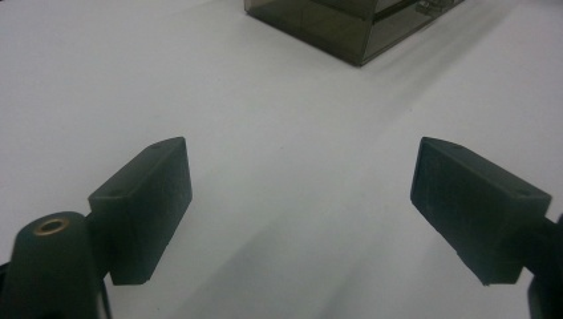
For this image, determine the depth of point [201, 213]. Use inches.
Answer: 5
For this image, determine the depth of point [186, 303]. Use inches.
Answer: 4
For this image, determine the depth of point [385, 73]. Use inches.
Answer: 9
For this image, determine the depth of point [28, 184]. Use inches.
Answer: 5
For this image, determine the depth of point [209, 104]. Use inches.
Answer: 7
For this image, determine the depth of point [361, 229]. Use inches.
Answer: 5
